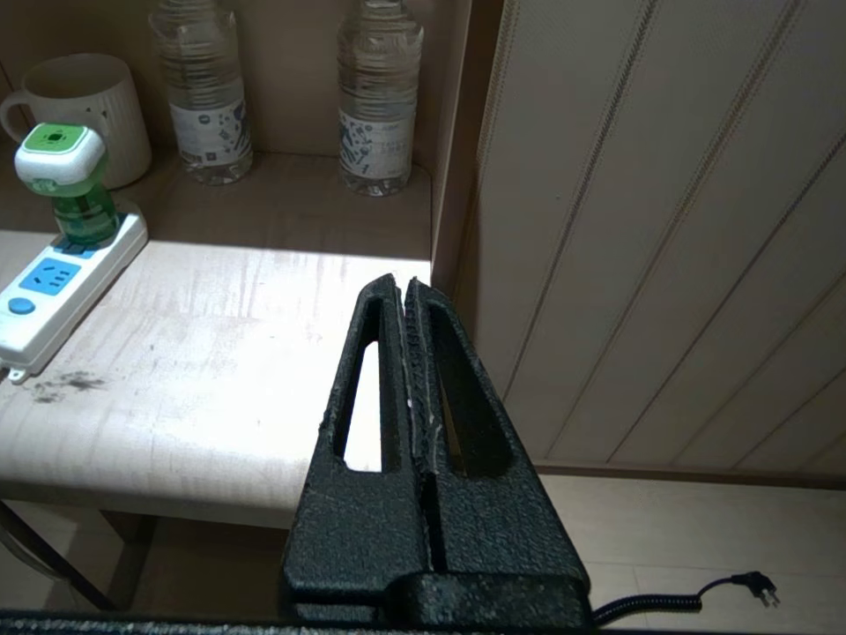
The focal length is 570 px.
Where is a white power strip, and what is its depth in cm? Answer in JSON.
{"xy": [23, 324], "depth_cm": 39.9}
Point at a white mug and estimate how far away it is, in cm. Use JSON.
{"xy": [70, 78], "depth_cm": 50.8}
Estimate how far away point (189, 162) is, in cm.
52.9
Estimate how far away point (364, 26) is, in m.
0.406
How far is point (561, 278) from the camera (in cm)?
68.7
